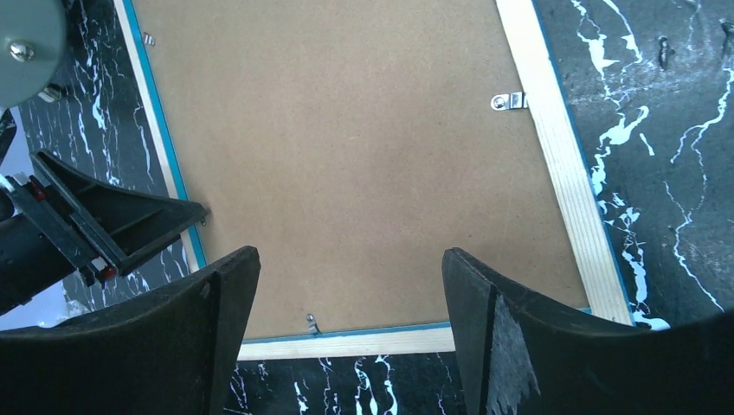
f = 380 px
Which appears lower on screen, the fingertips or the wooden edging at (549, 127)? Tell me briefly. In the picture, the fingertips appear lower than the wooden edging at (549, 127).
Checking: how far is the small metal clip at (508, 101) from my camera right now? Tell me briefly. 19.3 cm from the camera.
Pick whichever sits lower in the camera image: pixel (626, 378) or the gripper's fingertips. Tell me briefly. In the camera image, pixel (626, 378) appears lower than the gripper's fingertips.
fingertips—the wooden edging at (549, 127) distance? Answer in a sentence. The gap is 11.8 cm.
